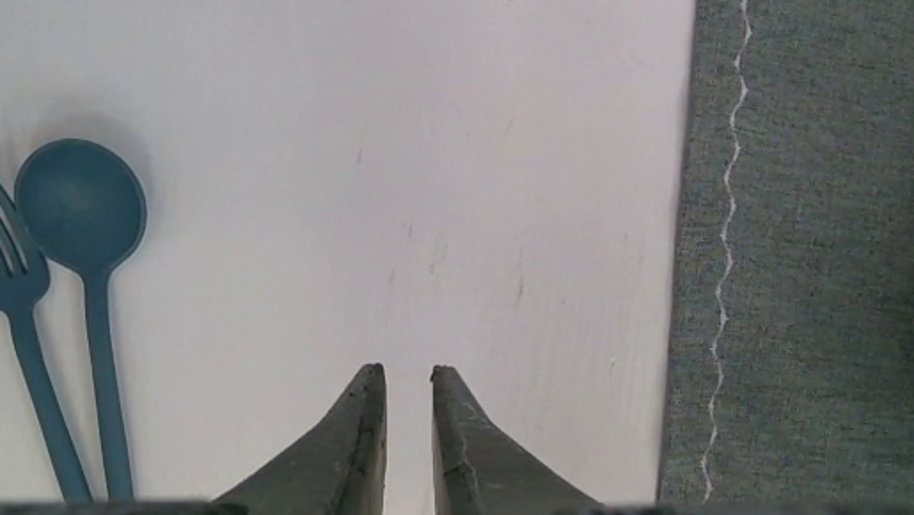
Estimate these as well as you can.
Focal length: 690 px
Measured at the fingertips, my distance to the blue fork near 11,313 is 6 in.
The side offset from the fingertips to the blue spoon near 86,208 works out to 4 in to the left.
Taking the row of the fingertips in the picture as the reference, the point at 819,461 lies below it.
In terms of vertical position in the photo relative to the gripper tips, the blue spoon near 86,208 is further up.
